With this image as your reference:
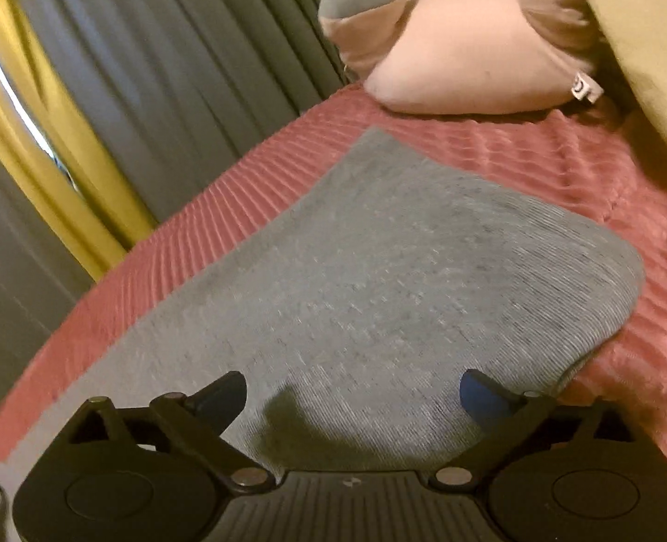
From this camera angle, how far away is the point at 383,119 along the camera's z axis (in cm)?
37.0

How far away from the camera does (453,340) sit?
0.15 metres

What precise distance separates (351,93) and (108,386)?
0.52 m

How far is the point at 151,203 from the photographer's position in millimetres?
1098

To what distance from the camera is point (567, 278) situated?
0.12 meters

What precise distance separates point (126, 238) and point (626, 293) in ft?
4.32

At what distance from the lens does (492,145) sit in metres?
0.25

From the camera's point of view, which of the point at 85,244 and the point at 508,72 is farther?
the point at 85,244

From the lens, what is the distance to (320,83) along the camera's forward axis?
1.25m

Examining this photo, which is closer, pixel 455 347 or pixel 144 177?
pixel 455 347

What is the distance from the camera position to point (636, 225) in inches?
5.62

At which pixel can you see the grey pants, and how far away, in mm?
(385, 277), 194 mm

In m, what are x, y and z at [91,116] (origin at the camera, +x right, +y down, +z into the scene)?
(-0.821, -0.535, 0.882)

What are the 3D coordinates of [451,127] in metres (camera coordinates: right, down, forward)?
(0.110, -0.138, 0.297)

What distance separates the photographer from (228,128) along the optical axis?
115.9 centimetres

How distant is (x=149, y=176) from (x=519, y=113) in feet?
3.79

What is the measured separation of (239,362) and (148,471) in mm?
149

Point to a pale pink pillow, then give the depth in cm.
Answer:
(473,58), 24.8 cm

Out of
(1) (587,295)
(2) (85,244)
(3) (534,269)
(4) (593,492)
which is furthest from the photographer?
(2) (85,244)
